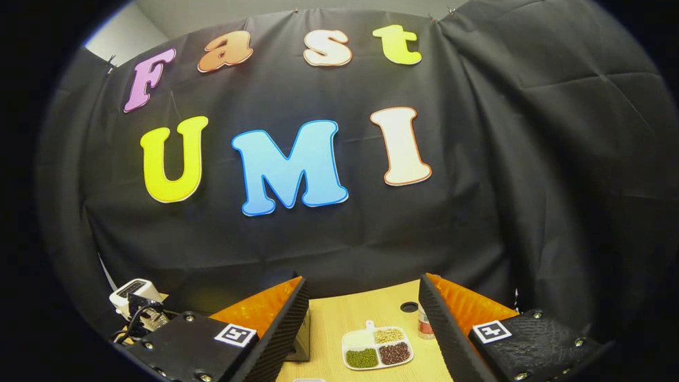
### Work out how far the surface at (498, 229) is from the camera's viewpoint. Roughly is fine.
71 cm

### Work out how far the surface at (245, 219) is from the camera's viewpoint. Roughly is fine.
65 cm

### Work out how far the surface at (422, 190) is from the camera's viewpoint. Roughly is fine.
72 cm

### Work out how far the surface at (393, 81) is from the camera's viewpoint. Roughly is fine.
73 cm

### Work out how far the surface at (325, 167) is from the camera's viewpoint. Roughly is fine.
68 cm

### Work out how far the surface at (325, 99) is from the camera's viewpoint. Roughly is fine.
69 cm

